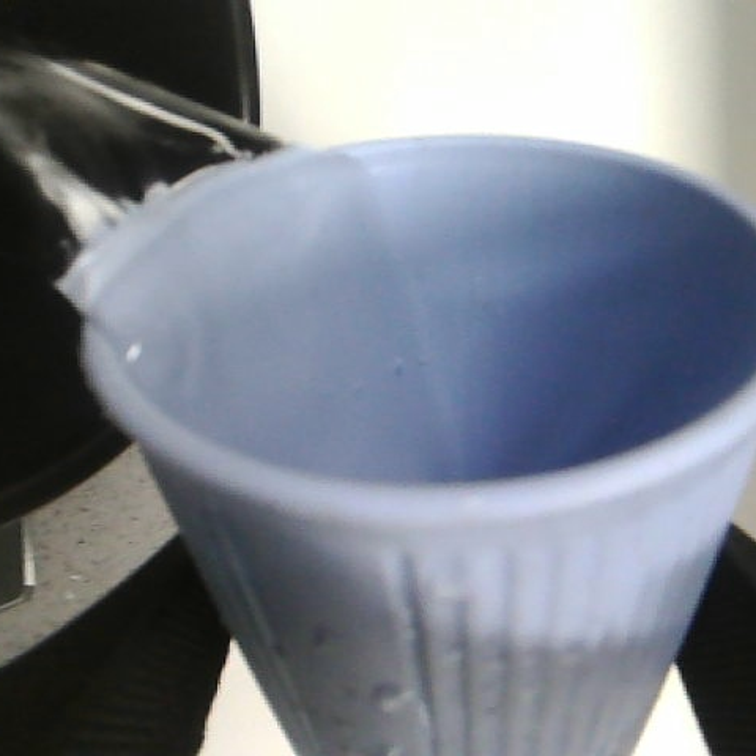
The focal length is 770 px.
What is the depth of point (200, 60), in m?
0.18
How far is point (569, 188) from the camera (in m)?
0.11
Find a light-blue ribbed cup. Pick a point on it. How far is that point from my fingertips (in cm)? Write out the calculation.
Where the fingertips would meet: pixel (467, 570), depth ≈ 11.7 cm
Light-blue ribbed cup: pixel (448, 389), depth ≈ 12.7 cm
Ahead = object depth − fingertip depth = 12.7 − 11.7 = 1.0 cm
Right of the fingertips ≈ -0.3 cm
Down from the fingertips ≈ -2.7 cm
Distance = √(ahead² + right² + down²) = √(1.0² + (-0.3)² + (-2.7)²) = 2.9 cm
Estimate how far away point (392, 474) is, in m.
0.13
